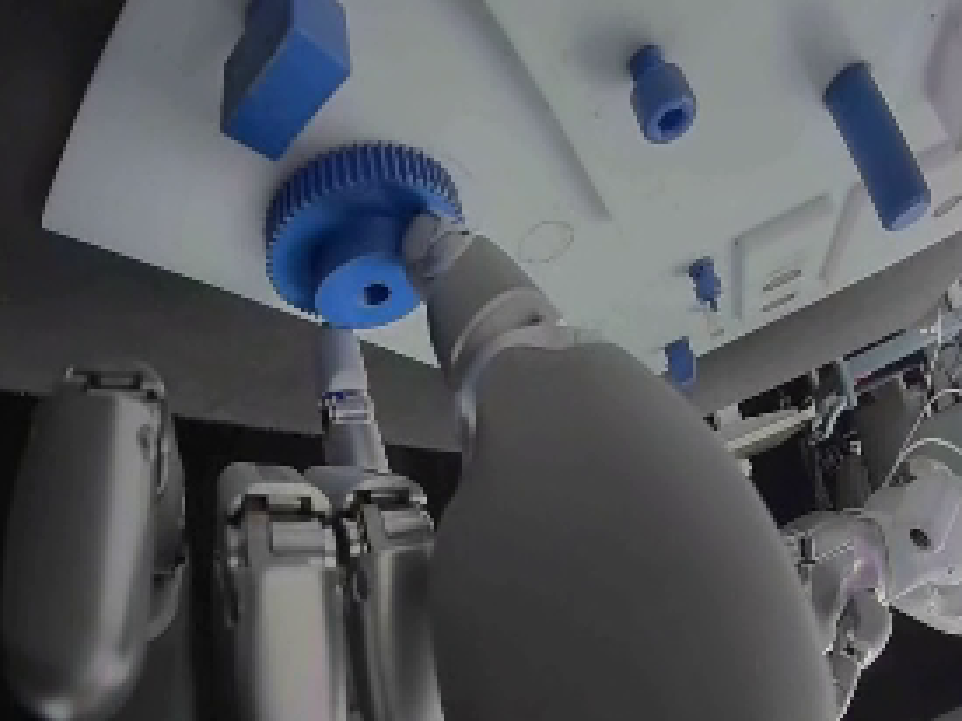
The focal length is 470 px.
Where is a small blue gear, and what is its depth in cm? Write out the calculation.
Position in the image: (337, 229)
Opposite edges: (317, 313), (395, 145)
Apparent size = √((395 − 317)² + (313 − 145)²) = 185 px
True size ≈ 4.7 cm
Depth = focal length × true size ÷ apparent size = 470 × 4.7 ÷ 185 = 11.9 cm
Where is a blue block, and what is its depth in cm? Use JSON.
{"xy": [288, 54], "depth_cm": 6.0}
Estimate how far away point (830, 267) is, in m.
0.232
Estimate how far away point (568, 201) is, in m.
0.151
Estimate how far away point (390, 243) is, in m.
0.124
